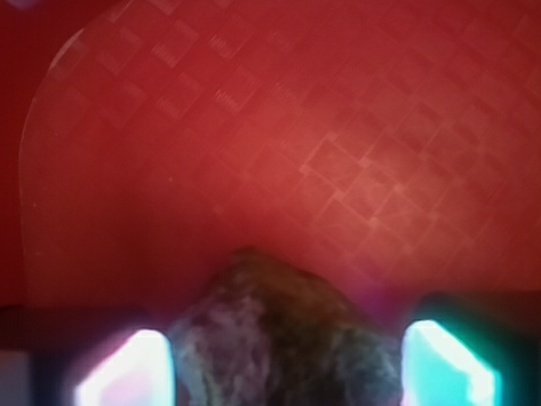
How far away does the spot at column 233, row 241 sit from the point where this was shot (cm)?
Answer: ~7.7 centimeters
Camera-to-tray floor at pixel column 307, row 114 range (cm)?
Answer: ~7.8 centimeters
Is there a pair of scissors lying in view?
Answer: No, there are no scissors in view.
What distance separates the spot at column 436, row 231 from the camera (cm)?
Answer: ~7.5 centimeters
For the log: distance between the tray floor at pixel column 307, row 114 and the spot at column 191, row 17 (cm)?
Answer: ~3.3 centimeters
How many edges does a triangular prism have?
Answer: A triangular prism has nine edges.
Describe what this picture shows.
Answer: A close-up from a gripper shows a blurry, mottled brownish lump between two glowing tips, against a red surface with a woven-like pattern.
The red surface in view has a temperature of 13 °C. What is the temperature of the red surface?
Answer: 13 °C
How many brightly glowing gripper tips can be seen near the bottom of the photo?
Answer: Two glowing gripper tips can be seen.
